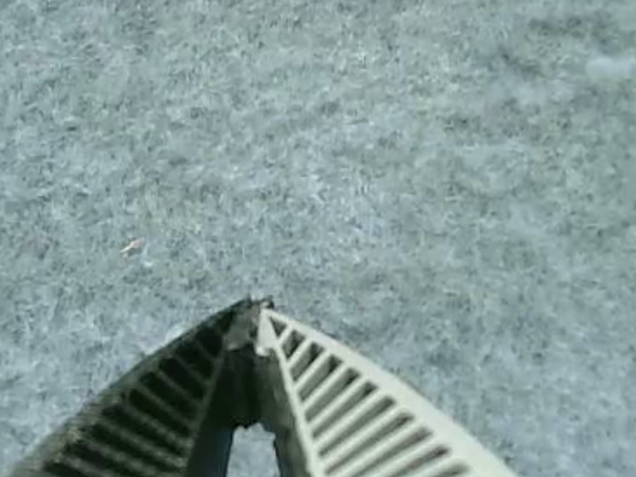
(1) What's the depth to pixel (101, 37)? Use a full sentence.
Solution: The photo places pixel (101, 37) at a depth of 18.3 cm.
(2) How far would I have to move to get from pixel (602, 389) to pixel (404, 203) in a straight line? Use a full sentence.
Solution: The actual distance between pixel (602, 389) and pixel (404, 203) is close to 5.0 cm.
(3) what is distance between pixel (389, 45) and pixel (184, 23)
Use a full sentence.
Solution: The segment joining pixel (389, 45) and pixel (184, 23) has a length of 4.8 cm.
